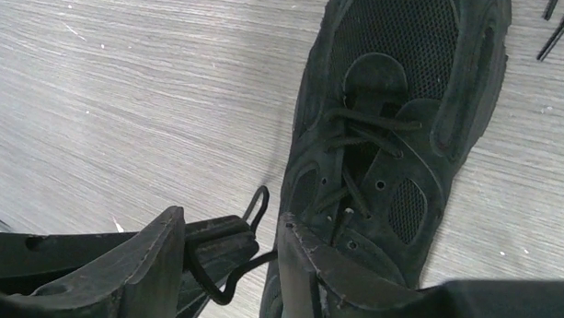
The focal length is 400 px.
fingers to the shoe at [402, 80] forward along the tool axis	0.062m
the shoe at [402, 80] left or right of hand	right
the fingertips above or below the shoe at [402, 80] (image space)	below
